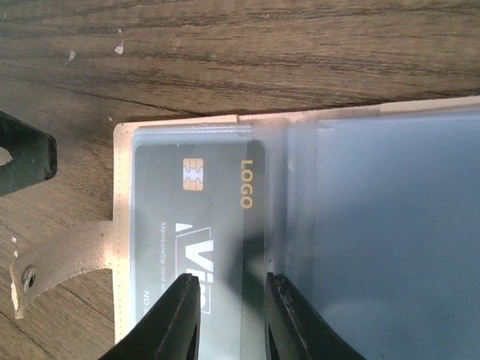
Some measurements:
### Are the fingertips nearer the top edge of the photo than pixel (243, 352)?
Yes.

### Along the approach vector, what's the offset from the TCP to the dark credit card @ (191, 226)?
Close to 22 millimeters.

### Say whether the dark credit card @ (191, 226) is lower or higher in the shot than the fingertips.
The dark credit card @ (191, 226) is higher in the shot.

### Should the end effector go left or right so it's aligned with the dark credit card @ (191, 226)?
Looks like left.

